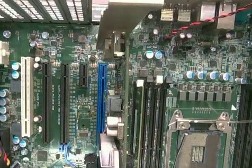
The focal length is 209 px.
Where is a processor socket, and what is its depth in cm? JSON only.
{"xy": [197, 153], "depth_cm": 24.4}
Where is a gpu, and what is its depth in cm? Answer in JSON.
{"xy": [108, 165], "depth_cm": 11.9}
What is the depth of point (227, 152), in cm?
24.4
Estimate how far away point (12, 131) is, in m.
0.233
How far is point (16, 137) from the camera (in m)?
0.231
